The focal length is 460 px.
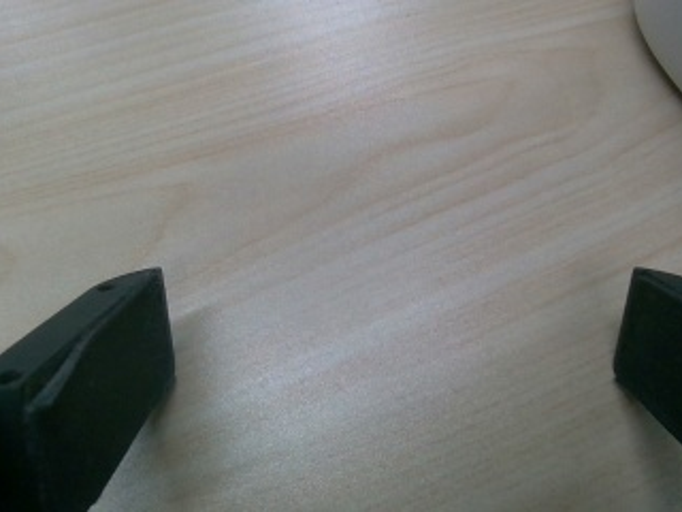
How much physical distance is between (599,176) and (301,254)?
85 mm

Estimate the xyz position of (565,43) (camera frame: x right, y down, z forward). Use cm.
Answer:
(7.4, -7.0, 15.0)

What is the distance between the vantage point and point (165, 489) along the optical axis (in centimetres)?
9.5

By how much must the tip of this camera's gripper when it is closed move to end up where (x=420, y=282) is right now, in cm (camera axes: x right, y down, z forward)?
(0.9, -0.1, 0.1)

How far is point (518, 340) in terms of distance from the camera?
0.354ft

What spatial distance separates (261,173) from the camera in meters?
0.128

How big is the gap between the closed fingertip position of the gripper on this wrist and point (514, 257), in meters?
0.034

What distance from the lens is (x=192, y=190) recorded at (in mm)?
126

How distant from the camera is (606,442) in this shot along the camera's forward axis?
98 mm

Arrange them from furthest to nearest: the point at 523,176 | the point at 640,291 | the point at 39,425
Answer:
the point at 523,176, the point at 640,291, the point at 39,425

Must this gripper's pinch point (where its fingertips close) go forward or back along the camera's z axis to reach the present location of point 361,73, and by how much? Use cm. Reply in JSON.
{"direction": "forward", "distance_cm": 3.1}

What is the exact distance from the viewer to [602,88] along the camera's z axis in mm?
141

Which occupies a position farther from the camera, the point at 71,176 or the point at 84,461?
the point at 71,176

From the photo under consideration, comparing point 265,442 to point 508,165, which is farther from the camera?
point 508,165

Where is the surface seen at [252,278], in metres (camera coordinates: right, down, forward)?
(-0.022, 0.006, 0.115)

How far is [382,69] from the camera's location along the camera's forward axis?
14.5 centimetres

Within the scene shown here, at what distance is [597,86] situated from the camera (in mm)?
142

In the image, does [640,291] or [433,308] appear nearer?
[640,291]

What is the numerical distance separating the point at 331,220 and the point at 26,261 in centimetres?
7.8

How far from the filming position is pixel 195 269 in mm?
116

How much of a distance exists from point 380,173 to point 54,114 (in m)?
0.099

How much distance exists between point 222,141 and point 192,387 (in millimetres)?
69

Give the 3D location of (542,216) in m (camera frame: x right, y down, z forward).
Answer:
(0.053, -0.010, 0.122)

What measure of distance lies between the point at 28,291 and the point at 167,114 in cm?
6.2

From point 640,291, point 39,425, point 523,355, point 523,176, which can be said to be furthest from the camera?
point 523,176

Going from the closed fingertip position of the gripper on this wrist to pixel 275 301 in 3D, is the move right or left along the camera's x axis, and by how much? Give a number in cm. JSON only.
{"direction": "left", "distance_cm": 2.6}
